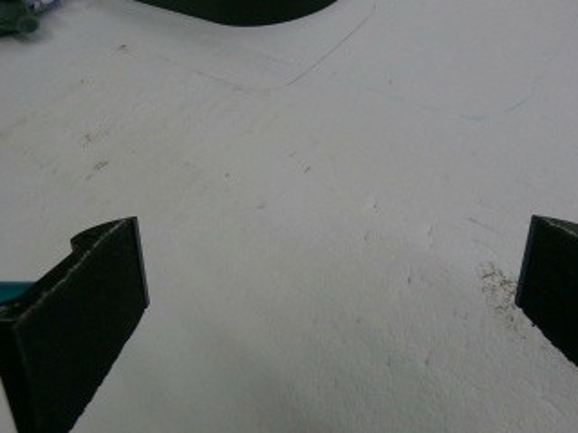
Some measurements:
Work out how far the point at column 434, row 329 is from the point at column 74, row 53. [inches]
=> Somewhere around 13.9 in.
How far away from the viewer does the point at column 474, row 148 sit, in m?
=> The camera is 0.203 m from the point at column 474, row 148.
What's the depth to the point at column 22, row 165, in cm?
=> The camera is 24.9 cm from the point at column 22, row 165.
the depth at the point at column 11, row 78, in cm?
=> Looks like 32.2 cm.
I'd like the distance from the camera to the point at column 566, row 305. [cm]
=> Its depth is about 8.2 cm.
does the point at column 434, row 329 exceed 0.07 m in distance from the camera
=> Yes.
